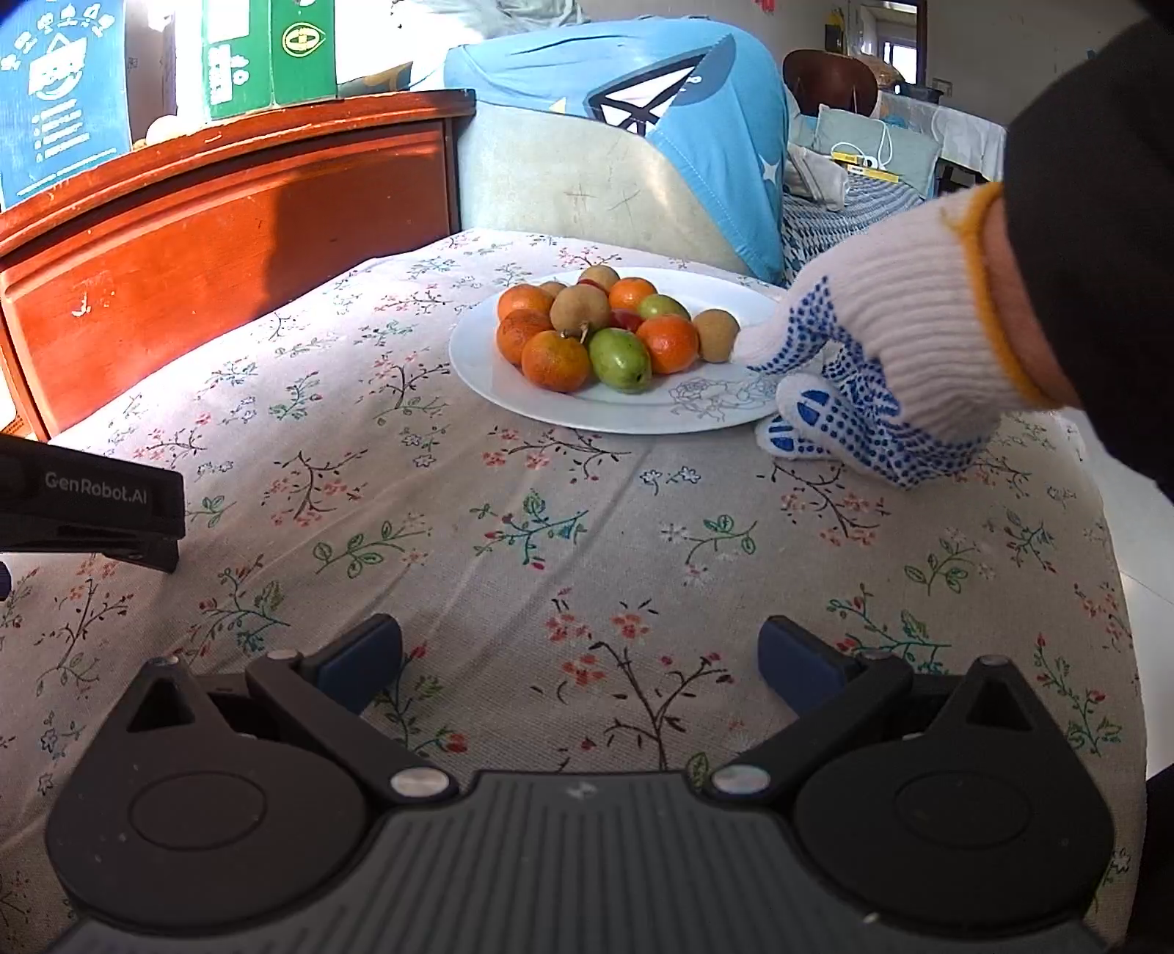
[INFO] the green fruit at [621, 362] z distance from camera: 0.25 m
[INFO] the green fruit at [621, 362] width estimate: 0.03 m
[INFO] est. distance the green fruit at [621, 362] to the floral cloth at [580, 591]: 0.12 m
